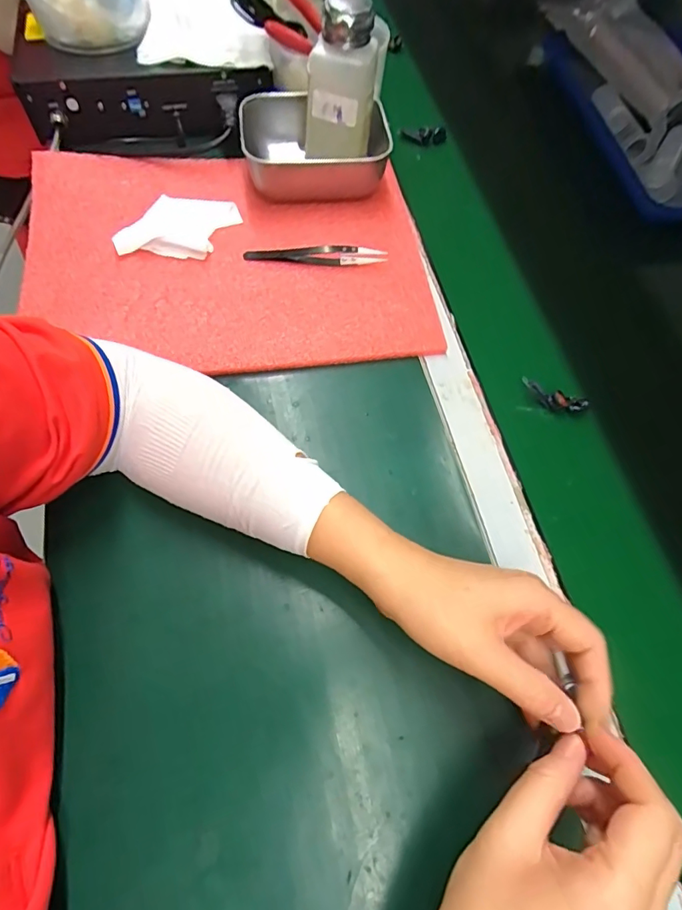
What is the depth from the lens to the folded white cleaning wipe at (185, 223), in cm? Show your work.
Edge pixels: (112, 241), (242, 219)
Actual size across the view ≈ 11.8 cm
Apparent size = sqrt((242 - 112)^2 + (241 - 219)^2) = 132 px
Focal length ≈ 470 px
Distance from the camera = focal length * actual size / apparent size = 470 * 11.8 / 132 = 42.0 cm
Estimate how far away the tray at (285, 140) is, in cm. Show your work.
Edge pixels: (240, 147), (392, 147)
Actual size across the view ≈ 14.2 cm
Apparent size = 392 - 240 = 152 px
Distance from the camera = focal length * actual size / apparent size = 470 * 14.2 / 152 = 43.9 cm
